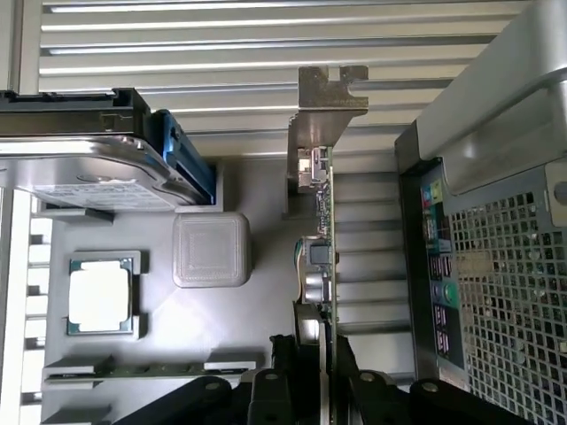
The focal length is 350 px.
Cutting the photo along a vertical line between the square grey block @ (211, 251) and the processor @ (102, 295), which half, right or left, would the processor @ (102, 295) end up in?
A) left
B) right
A

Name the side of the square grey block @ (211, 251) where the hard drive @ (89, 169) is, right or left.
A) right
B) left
B

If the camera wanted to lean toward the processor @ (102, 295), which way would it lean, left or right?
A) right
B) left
B

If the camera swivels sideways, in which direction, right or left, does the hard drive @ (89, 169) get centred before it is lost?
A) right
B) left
B

